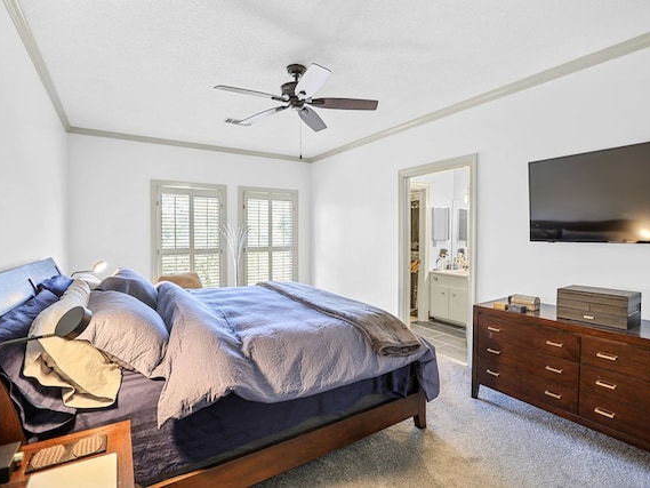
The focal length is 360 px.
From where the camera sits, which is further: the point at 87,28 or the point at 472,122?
the point at 472,122

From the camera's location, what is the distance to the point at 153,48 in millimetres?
2516

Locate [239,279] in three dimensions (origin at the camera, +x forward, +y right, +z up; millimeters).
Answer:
(5514, -1292, -536)

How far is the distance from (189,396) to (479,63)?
2.86m

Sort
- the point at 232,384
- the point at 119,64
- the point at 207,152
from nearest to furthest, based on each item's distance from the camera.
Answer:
the point at 232,384 < the point at 119,64 < the point at 207,152

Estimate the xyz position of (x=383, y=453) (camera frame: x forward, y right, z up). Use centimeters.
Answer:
(220, 36, -128)

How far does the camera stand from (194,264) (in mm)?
5209

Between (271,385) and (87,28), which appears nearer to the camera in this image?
(271,385)

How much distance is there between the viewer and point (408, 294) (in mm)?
4403

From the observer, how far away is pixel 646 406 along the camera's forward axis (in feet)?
6.45

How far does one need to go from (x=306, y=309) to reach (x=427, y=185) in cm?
328

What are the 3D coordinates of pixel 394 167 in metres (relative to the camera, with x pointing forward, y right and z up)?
(4.40, 0.85, 0.93)

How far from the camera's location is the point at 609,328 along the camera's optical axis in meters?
2.16

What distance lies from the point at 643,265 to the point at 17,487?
3314 millimetres

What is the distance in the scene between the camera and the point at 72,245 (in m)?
4.47

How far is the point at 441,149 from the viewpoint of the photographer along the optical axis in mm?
3755

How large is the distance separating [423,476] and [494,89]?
3.03 m

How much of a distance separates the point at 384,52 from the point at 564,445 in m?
2.84

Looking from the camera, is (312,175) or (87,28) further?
(312,175)

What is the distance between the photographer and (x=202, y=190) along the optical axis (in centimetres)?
523

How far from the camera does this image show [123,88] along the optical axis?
323 centimetres

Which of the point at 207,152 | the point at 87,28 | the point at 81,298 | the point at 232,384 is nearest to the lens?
the point at 232,384

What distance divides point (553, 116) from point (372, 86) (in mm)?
1459
